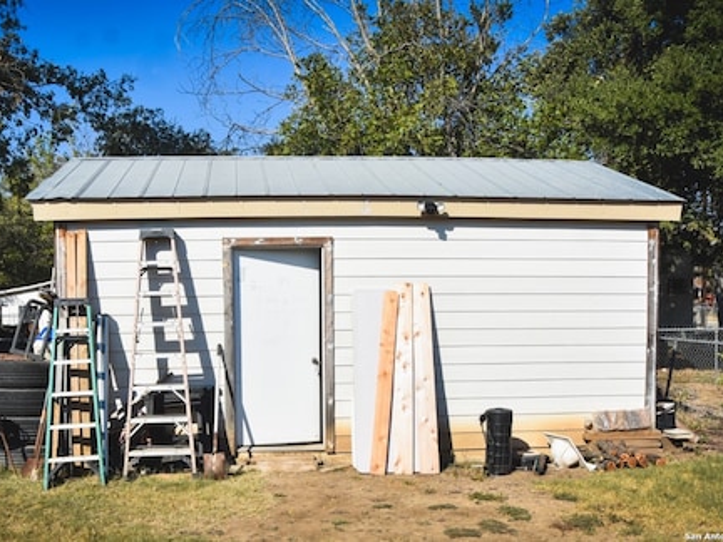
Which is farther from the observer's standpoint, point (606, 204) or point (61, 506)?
point (606, 204)

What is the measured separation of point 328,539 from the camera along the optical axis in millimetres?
5872

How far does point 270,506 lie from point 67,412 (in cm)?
250

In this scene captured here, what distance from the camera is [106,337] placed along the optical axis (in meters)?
7.74

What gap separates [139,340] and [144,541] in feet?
9.39

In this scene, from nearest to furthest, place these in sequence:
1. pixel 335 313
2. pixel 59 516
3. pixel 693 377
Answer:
pixel 59 516
pixel 335 313
pixel 693 377

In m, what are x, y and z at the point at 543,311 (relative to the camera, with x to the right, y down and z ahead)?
(2.10, 0.48, 9.02)

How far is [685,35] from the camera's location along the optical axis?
19166mm

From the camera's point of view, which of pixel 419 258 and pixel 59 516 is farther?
pixel 419 258

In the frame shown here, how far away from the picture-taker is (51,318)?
25.5ft

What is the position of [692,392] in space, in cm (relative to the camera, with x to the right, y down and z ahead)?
(596, 220, 1428)

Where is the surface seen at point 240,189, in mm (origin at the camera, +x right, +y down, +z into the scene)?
(-1363, -910, 8381)

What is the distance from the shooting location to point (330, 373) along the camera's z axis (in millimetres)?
8440

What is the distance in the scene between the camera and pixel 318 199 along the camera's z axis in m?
8.33

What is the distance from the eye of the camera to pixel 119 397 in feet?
26.2

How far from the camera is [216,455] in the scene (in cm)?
753

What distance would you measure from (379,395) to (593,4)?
1916 cm

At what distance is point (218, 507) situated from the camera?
659cm

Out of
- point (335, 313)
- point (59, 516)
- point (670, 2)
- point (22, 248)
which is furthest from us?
point (22, 248)

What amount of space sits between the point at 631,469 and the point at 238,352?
14.5 feet

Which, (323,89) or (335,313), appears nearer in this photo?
(335,313)

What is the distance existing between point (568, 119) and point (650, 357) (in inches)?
435

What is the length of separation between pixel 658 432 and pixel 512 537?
3.91 meters
